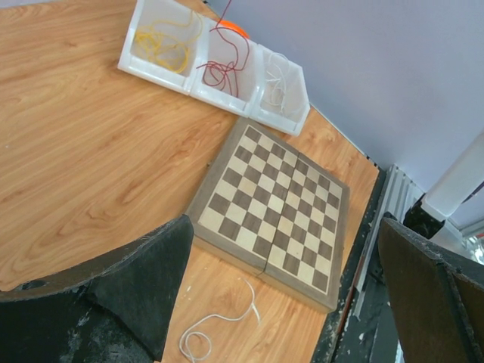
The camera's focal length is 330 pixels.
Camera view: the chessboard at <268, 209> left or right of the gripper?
My answer: left.
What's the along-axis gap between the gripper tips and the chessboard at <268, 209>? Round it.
Roughly 9 in.
